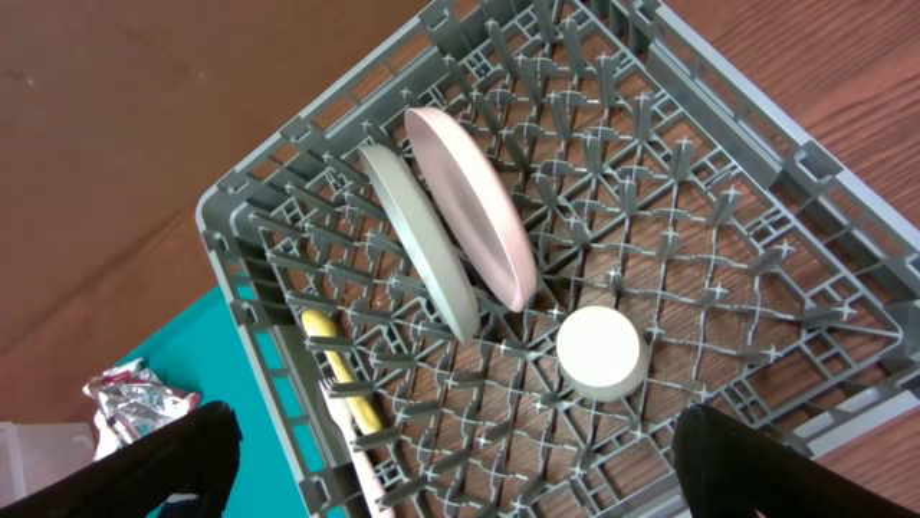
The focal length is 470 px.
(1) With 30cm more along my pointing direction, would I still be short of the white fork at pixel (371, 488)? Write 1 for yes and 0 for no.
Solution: 0
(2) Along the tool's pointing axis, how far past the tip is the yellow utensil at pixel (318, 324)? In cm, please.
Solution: The yellow utensil at pixel (318, 324): 35.6cm.
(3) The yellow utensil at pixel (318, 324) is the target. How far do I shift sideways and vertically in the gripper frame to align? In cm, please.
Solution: Move the gripper 15.1cm to the left and 20.5cm down.
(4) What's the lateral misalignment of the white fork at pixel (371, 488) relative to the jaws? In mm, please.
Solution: From here, 83mm to the left.
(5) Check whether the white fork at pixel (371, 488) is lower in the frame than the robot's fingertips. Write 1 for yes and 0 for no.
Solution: 1.
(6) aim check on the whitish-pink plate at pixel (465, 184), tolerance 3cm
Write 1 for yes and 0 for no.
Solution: 1
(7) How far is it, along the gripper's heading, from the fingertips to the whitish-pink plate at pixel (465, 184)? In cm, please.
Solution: It's 22.5cm.
